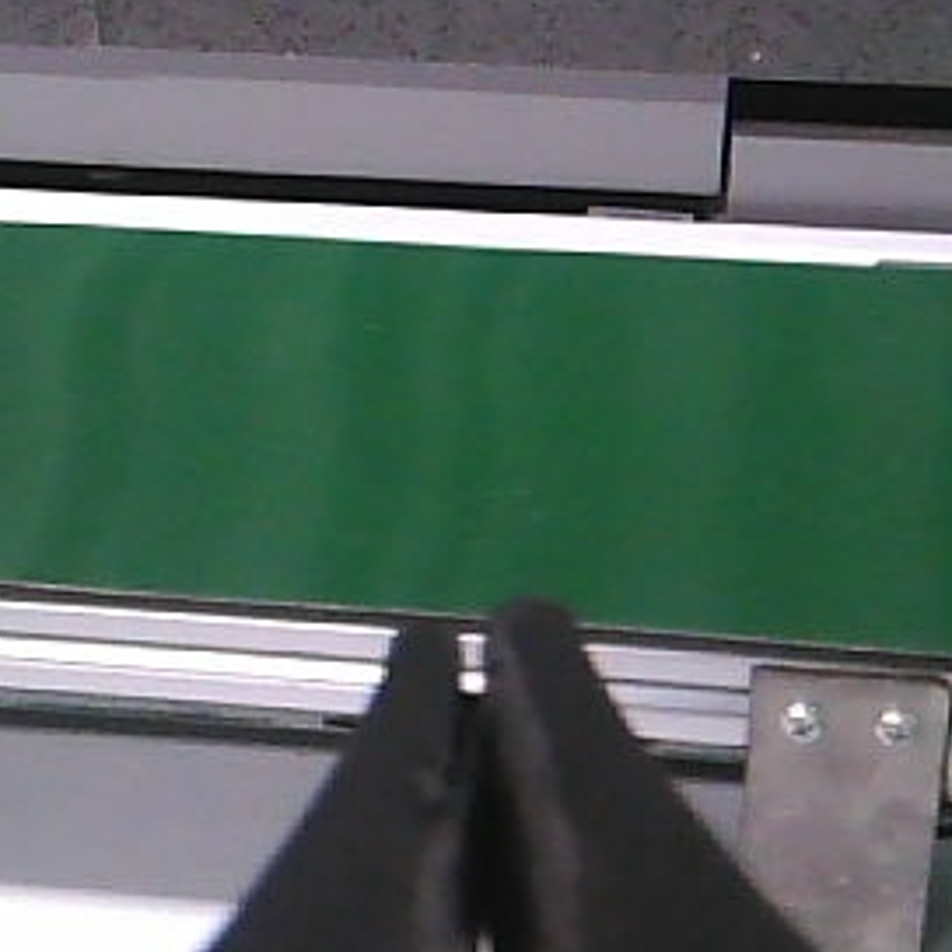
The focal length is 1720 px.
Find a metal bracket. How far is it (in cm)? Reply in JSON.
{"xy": [845, 743], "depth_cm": 30.1}
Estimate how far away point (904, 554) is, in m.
0.324
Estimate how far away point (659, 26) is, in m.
0.587
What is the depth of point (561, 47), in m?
0.595
